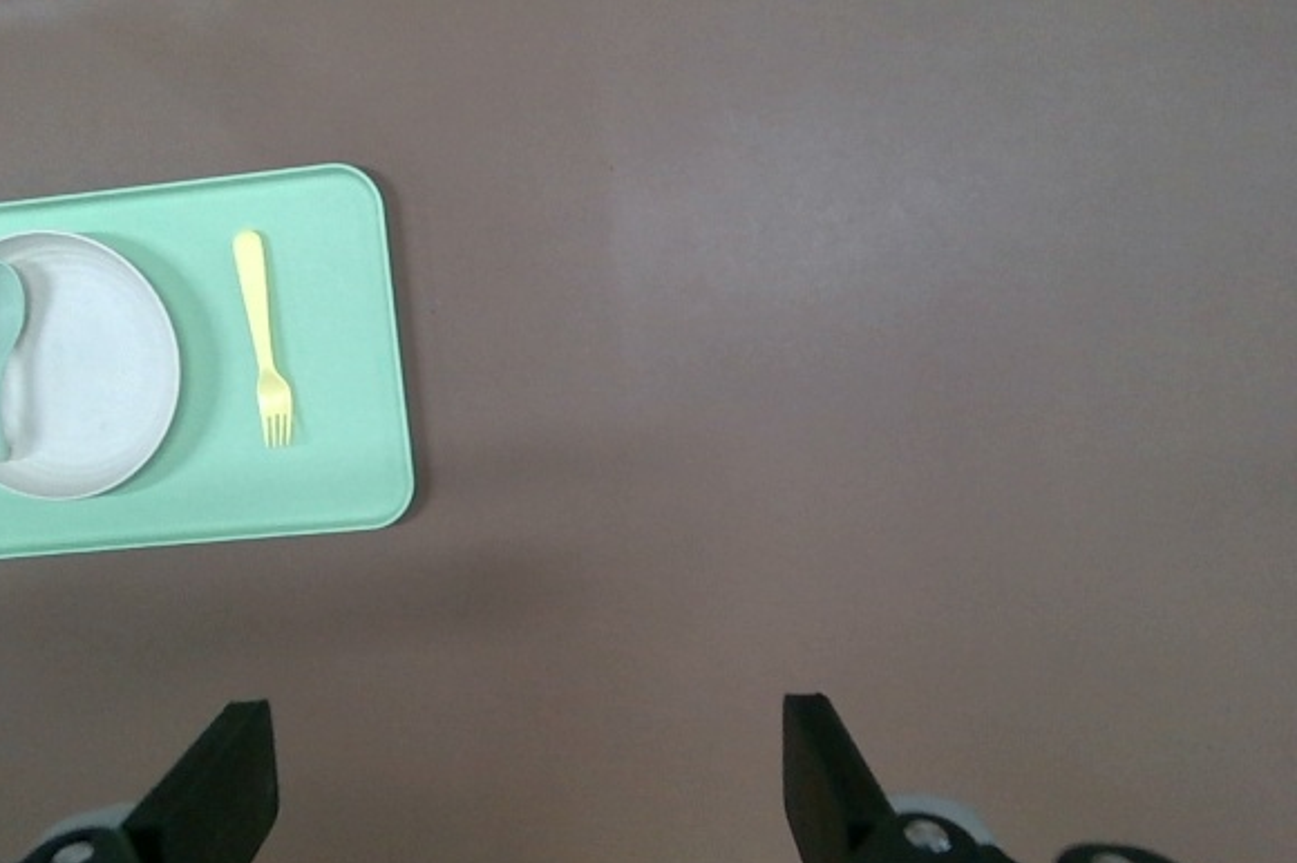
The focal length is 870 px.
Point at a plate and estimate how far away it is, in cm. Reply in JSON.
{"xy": [92, 370], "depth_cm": 64.2}
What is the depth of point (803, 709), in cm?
14.2
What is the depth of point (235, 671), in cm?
66.1
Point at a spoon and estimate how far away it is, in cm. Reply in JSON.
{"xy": [3, 289], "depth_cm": 63.0}
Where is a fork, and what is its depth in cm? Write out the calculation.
Location: (276, 396)
Opposite edges: (247, 230), (282, 445)
Size in pixels = √((282 - 247)² + (445 - 230)²) = 218 px
Physical size ≈ 15.8 cm
Distance = focal length × physical size / size in pixels = 870 × 15.8 / 218 = 63.1 cm
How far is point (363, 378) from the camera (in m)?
0.630
